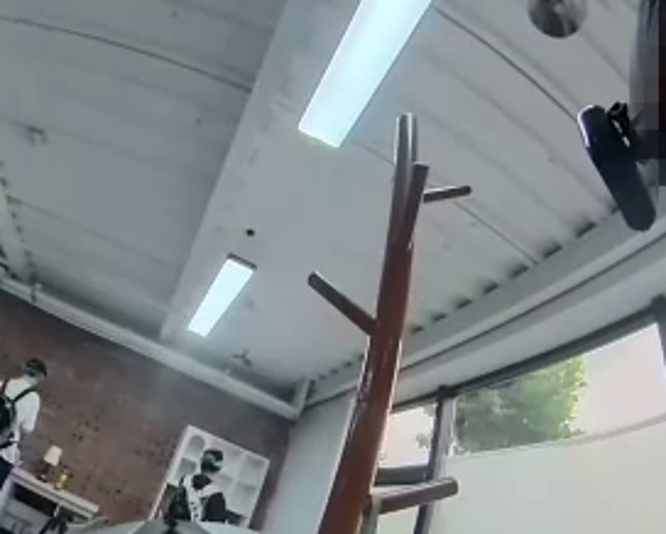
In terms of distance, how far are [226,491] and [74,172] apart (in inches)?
133.96

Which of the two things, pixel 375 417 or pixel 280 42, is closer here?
pixel 375 417

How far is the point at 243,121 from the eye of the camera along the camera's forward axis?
1.723 metres

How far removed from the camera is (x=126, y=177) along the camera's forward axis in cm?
229.4

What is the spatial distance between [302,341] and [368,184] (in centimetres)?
192.0

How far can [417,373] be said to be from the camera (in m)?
3.072

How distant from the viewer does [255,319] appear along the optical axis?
3482 mm

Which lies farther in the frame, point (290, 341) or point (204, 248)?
point (290, 341)

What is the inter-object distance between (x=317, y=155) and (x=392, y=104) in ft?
1.573

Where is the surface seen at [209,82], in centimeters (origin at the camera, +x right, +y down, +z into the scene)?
(-55.2, -96.1, 178.5)

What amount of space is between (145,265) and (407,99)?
249.5 cm

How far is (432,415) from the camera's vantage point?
3137 mm

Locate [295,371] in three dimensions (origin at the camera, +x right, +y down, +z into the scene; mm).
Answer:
(-387, 1167, 4161)

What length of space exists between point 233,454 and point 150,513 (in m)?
1.114

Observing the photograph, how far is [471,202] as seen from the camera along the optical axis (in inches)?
85.56

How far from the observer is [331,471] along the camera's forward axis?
10.446 feet

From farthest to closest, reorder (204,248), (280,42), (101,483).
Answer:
(101,483), (204,248), (280,42)

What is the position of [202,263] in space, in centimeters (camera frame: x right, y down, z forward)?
(-94.0, -4.8, 264.3)

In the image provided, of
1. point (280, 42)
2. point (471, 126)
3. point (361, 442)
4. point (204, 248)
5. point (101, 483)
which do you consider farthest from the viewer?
point (101, 483)

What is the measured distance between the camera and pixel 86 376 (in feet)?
10.668

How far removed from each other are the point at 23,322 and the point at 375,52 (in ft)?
13.719

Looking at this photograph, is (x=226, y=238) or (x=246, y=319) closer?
(x=226, y=238)

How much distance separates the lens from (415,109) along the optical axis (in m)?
1.827
